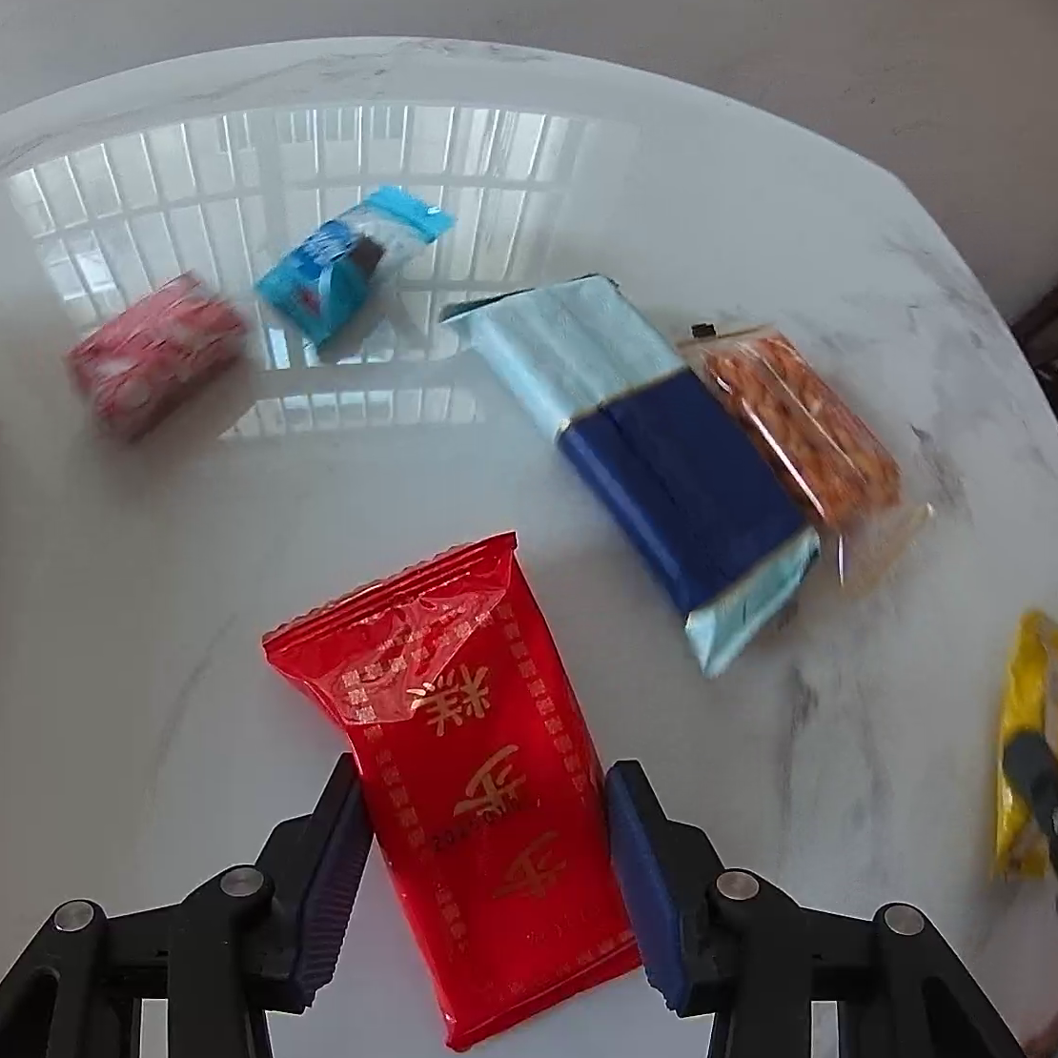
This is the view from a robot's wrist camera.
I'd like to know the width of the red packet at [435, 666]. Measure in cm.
4.3 centimetres
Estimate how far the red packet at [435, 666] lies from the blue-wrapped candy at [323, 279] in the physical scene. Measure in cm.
11.8 centimetres
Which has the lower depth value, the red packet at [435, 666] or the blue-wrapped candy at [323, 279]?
The red packet
